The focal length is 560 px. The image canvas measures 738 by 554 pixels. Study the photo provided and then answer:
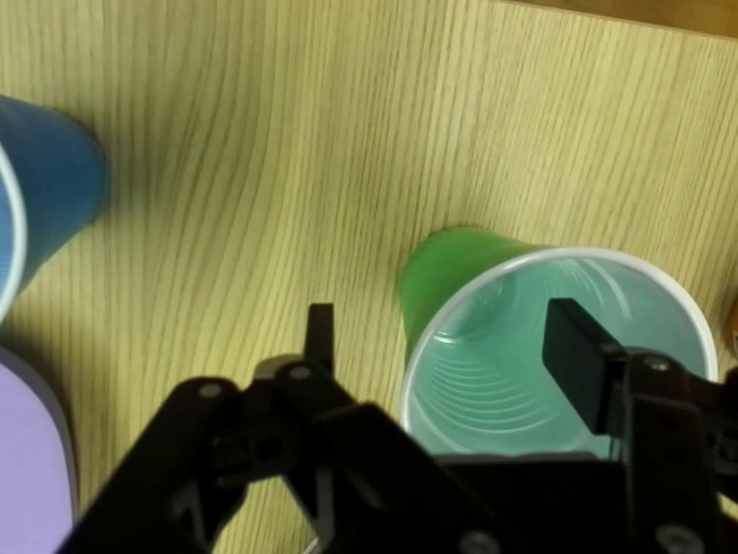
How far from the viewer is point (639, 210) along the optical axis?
0.908 ft

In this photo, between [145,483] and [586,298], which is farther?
[586,298]

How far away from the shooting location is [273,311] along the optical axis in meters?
0.276

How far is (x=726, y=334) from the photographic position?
11.58 inches

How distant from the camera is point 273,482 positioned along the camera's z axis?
301 mm

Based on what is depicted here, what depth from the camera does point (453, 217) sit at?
269 mm

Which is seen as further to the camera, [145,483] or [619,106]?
[619,106]

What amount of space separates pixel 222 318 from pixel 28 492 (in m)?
0.139

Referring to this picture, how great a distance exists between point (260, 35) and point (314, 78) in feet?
0.094

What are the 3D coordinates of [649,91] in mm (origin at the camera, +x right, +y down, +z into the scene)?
(125, -83, 260)

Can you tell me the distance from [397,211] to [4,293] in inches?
6.60

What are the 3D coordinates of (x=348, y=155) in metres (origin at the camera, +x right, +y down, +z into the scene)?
(-0.010, -0.055, 0.257)

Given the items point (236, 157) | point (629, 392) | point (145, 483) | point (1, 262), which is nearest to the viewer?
point (145, 483)

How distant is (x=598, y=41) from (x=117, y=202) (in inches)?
8.91

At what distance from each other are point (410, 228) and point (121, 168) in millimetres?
136

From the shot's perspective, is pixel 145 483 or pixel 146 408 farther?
pixel 146 408

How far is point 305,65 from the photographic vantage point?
0.245m

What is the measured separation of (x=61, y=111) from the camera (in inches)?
9.45

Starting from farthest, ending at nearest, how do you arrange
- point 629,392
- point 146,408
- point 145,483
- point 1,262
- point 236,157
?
point 146,408 > point 236,157 > point 1,262 > point 629,392 > point 145,483

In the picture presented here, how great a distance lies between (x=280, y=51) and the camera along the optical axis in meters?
0.242

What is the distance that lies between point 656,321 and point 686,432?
0.092m

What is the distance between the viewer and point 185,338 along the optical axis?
0.907ft

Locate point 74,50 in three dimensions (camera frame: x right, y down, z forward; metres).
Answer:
(-0.127, -0.097, 0.236)
